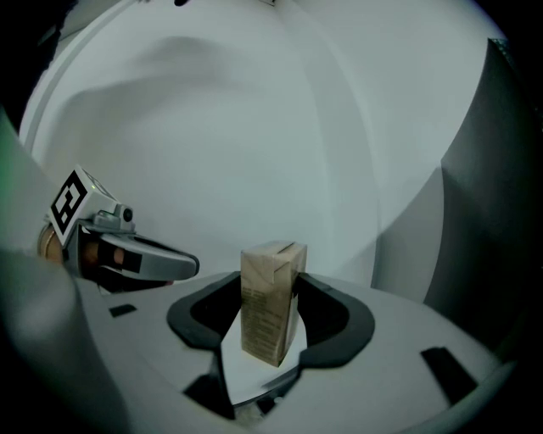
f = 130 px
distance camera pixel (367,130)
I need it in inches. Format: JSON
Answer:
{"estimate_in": 10.6}
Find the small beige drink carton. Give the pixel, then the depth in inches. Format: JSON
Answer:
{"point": [270, 301], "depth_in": 3.7}
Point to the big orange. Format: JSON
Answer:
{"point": null}
